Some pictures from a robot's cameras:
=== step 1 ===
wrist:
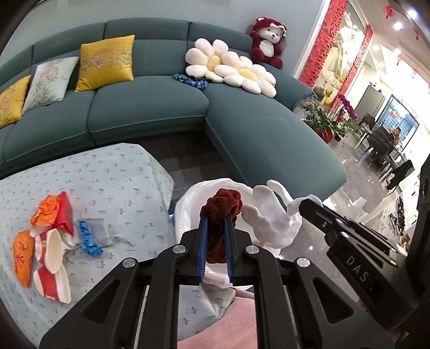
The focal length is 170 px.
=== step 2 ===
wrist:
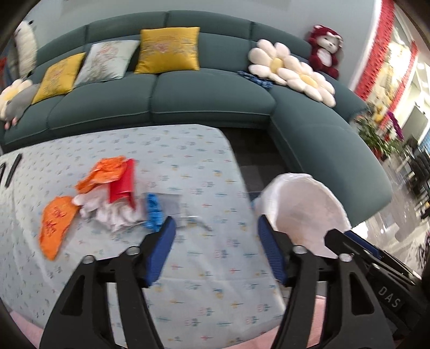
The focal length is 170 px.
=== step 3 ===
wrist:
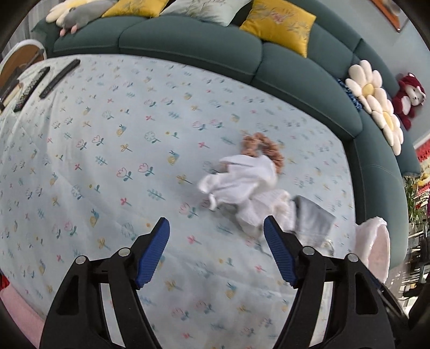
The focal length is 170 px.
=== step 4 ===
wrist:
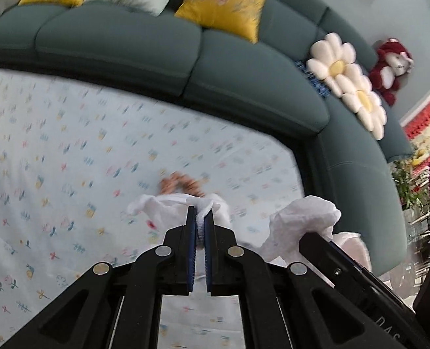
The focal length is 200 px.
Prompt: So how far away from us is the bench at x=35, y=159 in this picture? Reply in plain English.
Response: About 8.9 in from the camera.

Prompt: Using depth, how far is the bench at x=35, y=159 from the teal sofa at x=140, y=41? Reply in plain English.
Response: That's roughly 23.0 in.

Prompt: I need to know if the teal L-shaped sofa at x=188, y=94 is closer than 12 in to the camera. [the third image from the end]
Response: nope

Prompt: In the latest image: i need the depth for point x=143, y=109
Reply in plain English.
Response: Estimated at 14.4 in.

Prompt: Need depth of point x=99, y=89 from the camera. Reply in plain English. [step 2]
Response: Looks like 27.4 in.

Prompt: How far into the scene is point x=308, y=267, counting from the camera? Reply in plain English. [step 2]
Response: It's roughly 2.4 in from the lens.

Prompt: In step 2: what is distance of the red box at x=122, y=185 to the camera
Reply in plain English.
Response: That's 9.9 in.

